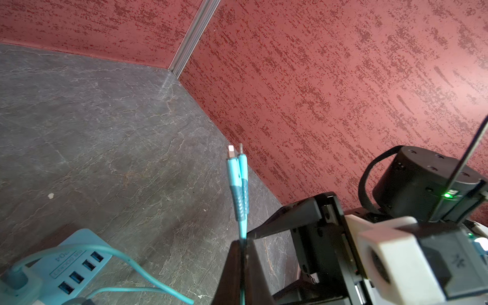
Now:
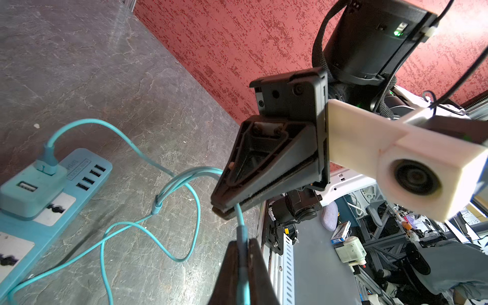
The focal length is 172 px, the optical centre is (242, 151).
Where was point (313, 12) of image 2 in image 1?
[352, 79]
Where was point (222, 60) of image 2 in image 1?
[253, 120]
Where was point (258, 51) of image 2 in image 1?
[291, 114]
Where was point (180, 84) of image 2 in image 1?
[210, 143]
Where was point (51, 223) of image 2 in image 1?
out of view
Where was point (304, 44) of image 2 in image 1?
[342, 108]
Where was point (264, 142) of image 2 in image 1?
moved
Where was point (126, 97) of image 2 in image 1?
[152, 159]
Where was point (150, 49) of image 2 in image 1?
[187, 110]
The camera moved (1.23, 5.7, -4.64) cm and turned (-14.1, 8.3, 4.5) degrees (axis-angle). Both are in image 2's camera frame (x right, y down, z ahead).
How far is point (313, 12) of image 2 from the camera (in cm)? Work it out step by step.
Match in image 1: (352, 79)
Lens distortion: small, but non-square pixels can throw off triangulation
Depth by eye ~ 51.2 cm
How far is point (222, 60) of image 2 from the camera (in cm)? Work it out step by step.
Match in image 1: (253, 120)
Lens distortion: small, but non-square pixels can throw off triangulation
Depth by eye ~ 63.3 cm
